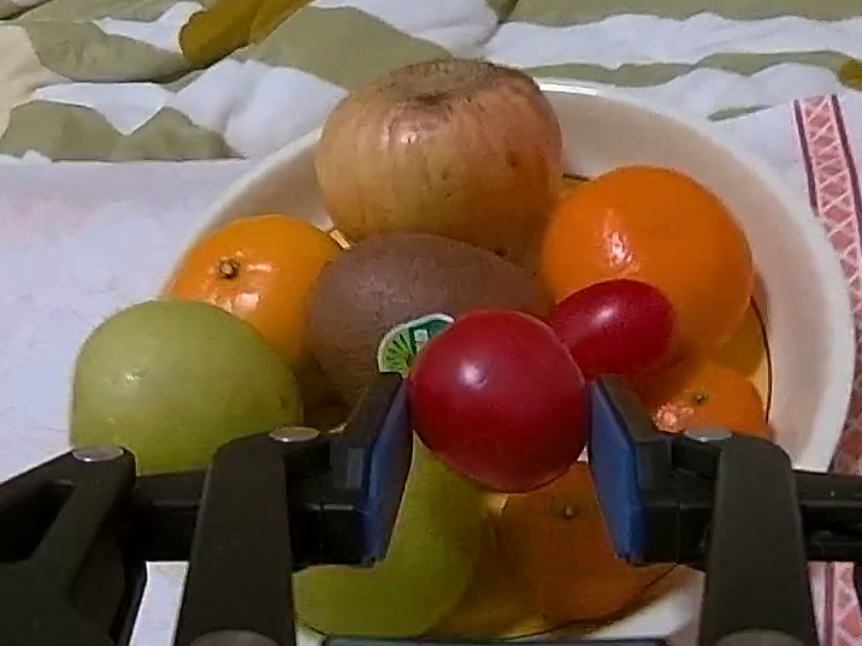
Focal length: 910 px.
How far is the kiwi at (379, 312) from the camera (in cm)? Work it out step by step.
Real size ≈ 5.1 cm
Opposite edges: (310, 344), (498, 257)
Size in the image = √((498 - 310)² + (344 - 257)²) = 207 px
Depth = focal length × real size / size in the image = 910 × 5.1 / 207 = 22.4 cm
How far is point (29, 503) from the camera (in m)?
0.08
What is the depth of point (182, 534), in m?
0.09
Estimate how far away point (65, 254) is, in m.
0.33
